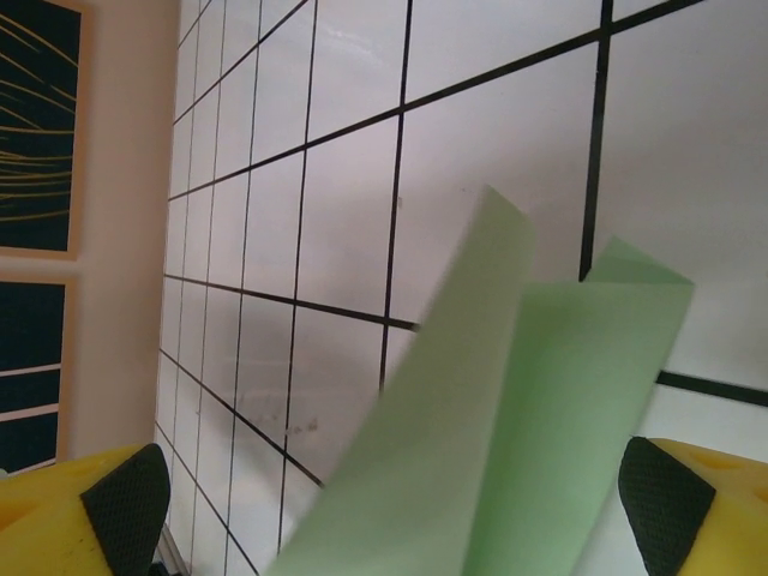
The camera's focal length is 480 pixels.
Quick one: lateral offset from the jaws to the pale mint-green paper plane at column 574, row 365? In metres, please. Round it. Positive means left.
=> -0.06
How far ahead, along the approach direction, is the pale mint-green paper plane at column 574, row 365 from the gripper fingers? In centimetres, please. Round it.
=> 5
